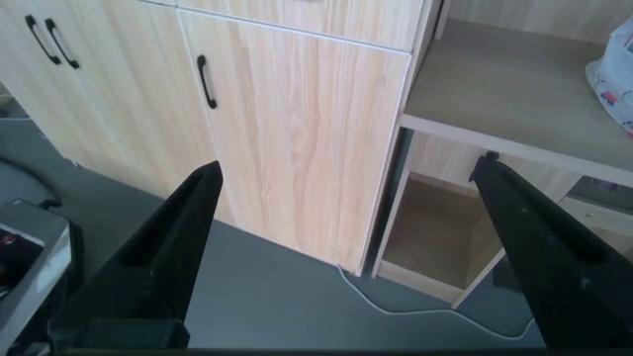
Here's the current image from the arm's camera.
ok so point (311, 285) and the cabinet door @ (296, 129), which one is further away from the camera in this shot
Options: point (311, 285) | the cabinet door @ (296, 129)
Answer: point (311, 285)
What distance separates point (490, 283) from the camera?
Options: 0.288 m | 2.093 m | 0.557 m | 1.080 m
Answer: 1.080 m
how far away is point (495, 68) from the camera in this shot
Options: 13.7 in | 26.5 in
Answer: 26.5 in
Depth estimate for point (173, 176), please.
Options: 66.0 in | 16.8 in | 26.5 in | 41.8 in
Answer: 41.8 in
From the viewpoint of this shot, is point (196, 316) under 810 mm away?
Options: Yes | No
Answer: No
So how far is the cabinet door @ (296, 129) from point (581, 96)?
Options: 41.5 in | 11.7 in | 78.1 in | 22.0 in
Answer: 22.0 in
